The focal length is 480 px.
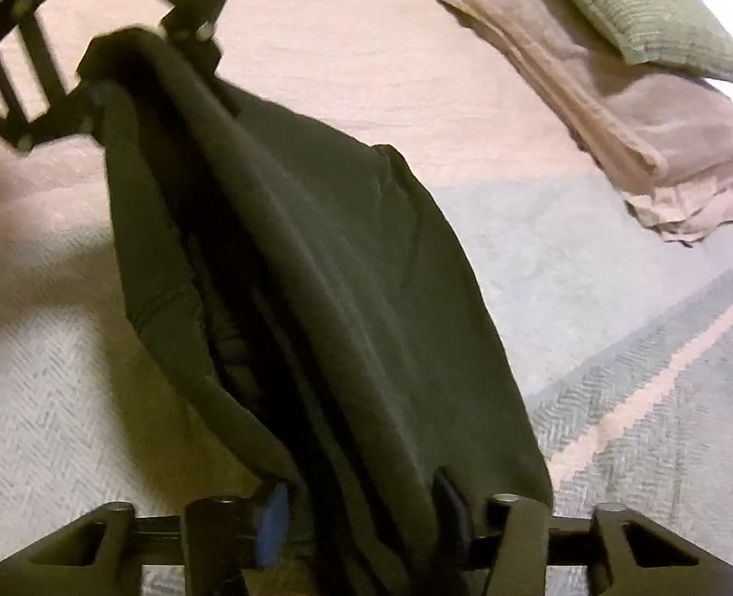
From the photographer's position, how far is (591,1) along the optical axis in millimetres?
602

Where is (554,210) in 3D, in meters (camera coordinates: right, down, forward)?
(0.206, -0.101, 0.501)

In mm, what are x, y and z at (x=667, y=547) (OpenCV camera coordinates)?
(54, 42, 65)

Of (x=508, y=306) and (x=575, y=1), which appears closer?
(x=508, y=306)

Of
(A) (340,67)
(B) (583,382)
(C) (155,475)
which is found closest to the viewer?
(C) (155,475)

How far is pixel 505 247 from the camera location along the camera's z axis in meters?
0.425

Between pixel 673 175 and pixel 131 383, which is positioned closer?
pixel 131 383

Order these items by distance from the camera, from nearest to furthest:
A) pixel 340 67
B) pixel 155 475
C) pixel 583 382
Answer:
pixel 155 475, pixel 583 382, pixel 340 67

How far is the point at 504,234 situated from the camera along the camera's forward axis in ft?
1.435

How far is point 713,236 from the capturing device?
68.8cm

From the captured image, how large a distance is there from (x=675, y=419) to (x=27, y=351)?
1.741ft

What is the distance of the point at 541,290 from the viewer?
0.413m

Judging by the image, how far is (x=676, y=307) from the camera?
499 mm

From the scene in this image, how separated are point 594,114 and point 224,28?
50.2 centimetres

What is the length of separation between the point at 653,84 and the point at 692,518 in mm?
609

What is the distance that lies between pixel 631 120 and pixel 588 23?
20.3 centimetres

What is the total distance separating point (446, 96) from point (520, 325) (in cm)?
32.8

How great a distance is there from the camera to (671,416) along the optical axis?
1.287ft

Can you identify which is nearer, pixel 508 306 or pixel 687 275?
pixel 508 306

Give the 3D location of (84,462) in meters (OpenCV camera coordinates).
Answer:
(-0.147, 0.080, 0.210)

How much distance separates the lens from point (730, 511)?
1.158 ft

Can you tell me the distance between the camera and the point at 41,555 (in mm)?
62
